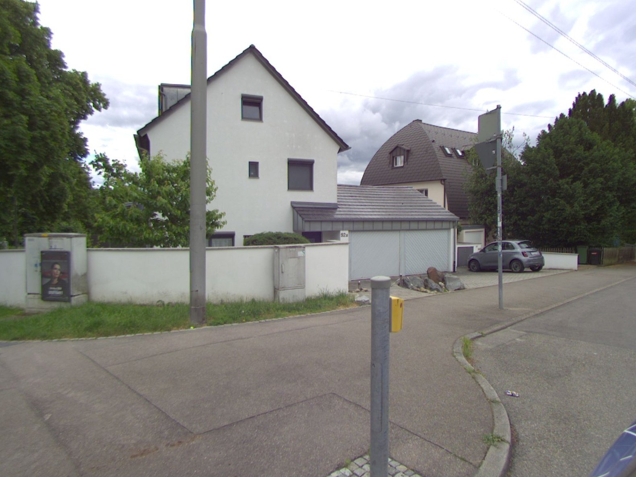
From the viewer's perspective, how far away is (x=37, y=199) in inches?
959

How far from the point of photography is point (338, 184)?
68.5 feet

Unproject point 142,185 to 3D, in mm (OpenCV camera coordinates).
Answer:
(-4373, -1261, 9885)

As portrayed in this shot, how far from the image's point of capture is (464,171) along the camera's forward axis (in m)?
27.1

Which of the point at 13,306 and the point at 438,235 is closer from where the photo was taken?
the point at 13,306

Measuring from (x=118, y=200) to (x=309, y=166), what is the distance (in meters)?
8.85

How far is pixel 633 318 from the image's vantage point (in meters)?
7.68

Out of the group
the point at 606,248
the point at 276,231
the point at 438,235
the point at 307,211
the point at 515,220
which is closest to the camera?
the point at 276,231

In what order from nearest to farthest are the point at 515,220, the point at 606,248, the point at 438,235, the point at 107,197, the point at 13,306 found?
the point at 13,306 → the point at 107,197 → the point at 438,235 → the point at 606,248 → the point at 515,220

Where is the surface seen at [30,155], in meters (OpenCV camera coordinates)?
(-8.14, -2.26, 11.23)

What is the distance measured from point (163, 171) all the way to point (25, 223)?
2590cm

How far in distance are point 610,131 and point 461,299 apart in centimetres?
2800

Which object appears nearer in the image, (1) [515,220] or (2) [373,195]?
(2) [373,195]

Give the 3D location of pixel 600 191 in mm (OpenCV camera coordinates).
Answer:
(15232, -2452, 21488)

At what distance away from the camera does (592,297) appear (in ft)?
33.9

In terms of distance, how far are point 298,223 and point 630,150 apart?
20169mm

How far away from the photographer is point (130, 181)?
9.73m

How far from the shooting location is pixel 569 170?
24.7 meters

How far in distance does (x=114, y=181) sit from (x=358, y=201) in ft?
36.5

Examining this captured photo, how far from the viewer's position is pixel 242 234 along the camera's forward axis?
16369mm

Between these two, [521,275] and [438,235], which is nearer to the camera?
[521,275]

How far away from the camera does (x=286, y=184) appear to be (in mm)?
16981

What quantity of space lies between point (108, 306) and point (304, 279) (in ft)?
12.0
